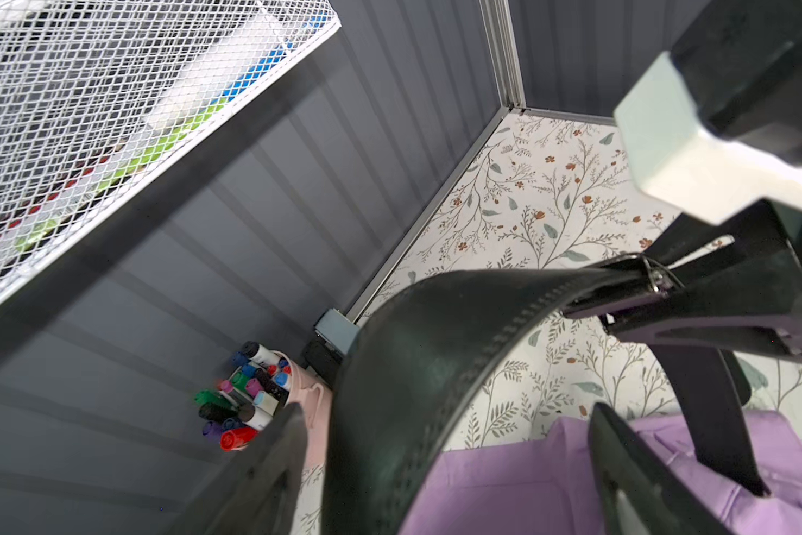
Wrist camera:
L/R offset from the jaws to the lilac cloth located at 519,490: 7.4 cm right
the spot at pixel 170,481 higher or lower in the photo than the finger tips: lower
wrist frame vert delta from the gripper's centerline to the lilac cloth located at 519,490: 30.3 cm down
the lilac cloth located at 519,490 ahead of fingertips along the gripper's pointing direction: 14.5 cm
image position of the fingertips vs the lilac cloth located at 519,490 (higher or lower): higher
